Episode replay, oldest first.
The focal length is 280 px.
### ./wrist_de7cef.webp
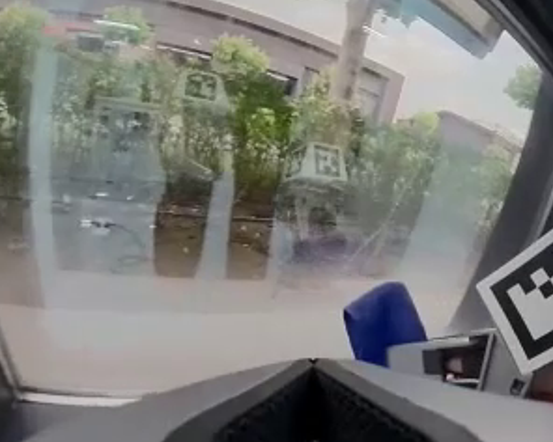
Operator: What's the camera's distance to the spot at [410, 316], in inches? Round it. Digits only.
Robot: 9
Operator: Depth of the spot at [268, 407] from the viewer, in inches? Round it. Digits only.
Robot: 3
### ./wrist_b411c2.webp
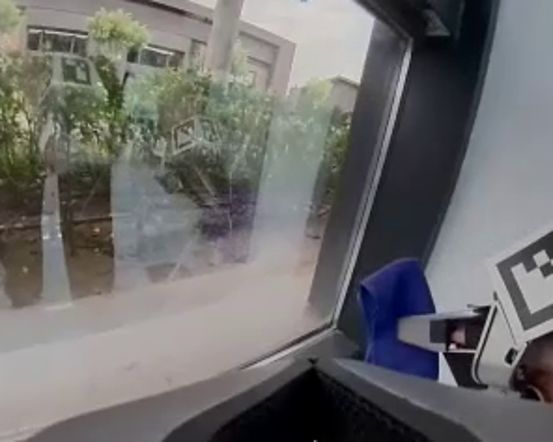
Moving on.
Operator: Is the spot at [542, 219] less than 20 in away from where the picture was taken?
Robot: Yes
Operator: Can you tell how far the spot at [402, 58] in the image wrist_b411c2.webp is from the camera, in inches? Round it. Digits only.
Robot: 15
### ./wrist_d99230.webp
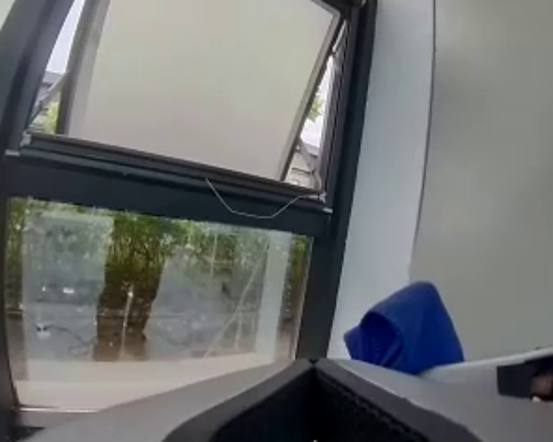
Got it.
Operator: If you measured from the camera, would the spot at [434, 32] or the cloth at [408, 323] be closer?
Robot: cloth at [408, 323]
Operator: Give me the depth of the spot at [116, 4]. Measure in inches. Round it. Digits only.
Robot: 26
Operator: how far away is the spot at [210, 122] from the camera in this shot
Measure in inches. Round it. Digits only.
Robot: 36
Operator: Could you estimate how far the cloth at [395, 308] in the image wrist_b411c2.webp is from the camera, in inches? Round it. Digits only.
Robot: 10
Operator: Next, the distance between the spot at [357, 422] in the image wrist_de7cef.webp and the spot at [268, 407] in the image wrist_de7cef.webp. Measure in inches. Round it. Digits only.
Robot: 1
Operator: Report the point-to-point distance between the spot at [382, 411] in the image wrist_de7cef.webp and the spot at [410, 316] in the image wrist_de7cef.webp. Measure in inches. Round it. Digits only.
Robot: 8
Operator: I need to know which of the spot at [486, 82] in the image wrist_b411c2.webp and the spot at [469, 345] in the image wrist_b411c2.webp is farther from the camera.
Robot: spot at [486, 82] in the image wrist_b411c2.webp
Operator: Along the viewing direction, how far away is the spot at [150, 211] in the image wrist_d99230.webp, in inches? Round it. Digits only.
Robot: 25
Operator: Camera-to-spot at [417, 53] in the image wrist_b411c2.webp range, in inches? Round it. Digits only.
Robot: 15
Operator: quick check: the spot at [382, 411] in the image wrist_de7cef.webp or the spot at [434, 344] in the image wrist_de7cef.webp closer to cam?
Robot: spot at [382, 411] in the image wrist_de7cef.webp
